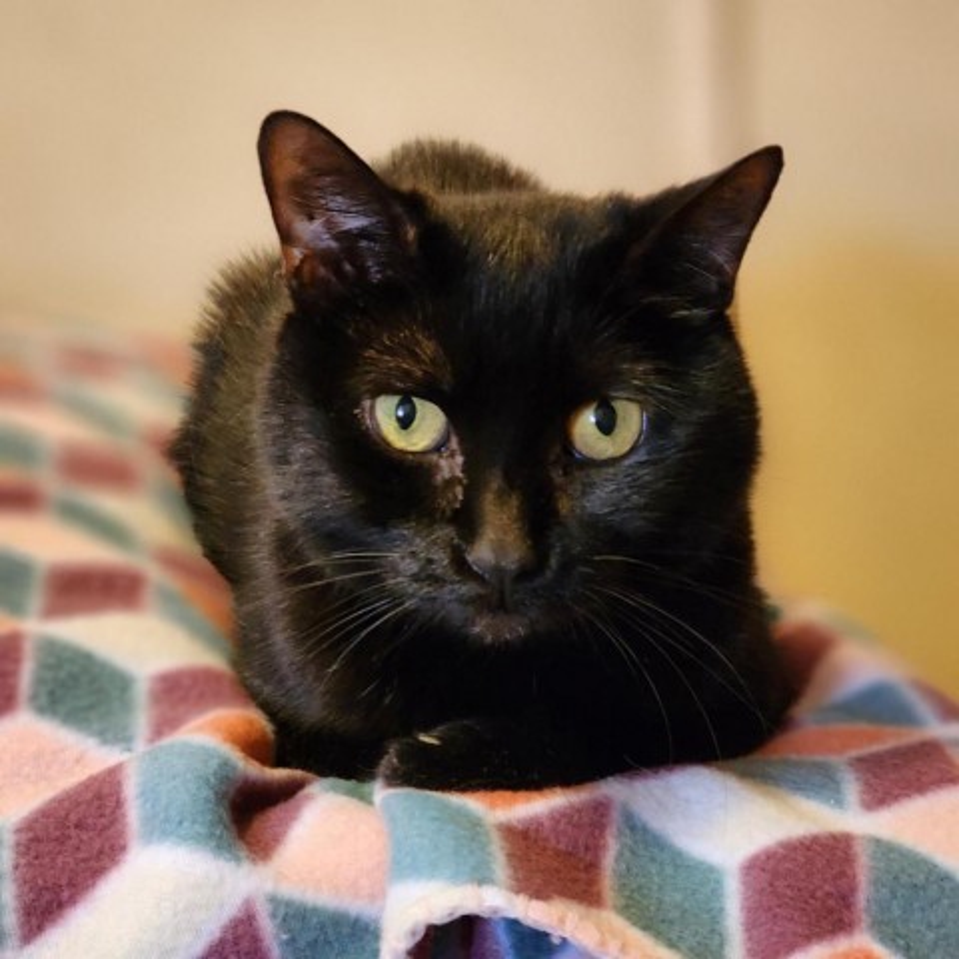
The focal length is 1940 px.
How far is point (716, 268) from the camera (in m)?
0.53
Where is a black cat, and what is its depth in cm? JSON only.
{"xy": [486, 472], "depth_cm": 49.6}
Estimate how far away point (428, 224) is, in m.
0.51
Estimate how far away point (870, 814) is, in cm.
52.5
